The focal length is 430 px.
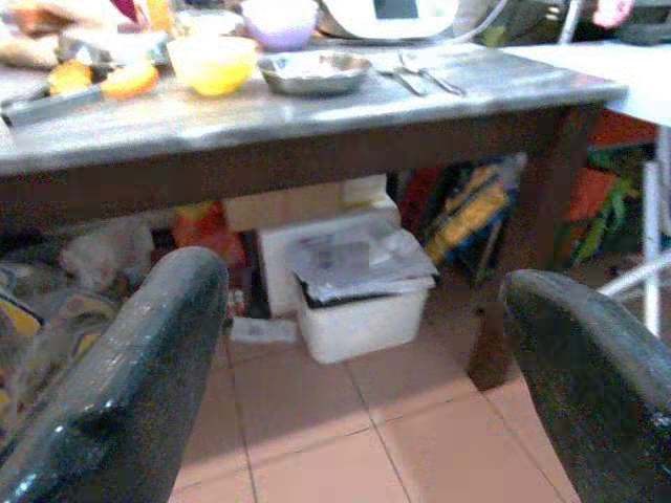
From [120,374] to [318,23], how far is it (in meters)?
0.934

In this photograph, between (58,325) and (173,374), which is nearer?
(173,374)

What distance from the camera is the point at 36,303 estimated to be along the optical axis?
2.853 feet

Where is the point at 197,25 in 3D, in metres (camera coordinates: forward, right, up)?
(0.709, -0.240, 0.379)

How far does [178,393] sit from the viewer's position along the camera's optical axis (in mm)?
72

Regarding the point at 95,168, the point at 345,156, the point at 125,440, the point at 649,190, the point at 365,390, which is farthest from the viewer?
the point at 365,390

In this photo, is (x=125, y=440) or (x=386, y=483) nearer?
(x=125, y=440)

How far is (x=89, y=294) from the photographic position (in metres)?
0.960

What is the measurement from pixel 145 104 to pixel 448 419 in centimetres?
86.5

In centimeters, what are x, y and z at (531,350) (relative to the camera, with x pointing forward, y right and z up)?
(9.0, 4.0, -2.1)

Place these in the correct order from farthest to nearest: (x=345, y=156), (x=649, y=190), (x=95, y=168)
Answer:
(x=649, y=190)
(x=345, y=156)
(x=95, y=168)

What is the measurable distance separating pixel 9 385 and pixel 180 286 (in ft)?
3.416

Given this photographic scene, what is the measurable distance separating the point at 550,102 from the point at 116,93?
54.5 centimetres

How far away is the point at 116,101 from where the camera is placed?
51.4cm

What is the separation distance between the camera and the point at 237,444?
917 millimetres

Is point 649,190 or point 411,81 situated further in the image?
point 649,190

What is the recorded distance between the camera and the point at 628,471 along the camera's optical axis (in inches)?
2.43

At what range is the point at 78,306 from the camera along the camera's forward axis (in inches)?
36.61

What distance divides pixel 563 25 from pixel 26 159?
101.6 centimetres

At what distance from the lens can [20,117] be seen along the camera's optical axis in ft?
1.433

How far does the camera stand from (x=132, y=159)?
42.2cm

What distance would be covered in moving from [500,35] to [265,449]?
3.759ft

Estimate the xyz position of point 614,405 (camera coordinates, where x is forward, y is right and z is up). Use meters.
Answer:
(0.064, 0.041, -0.023)
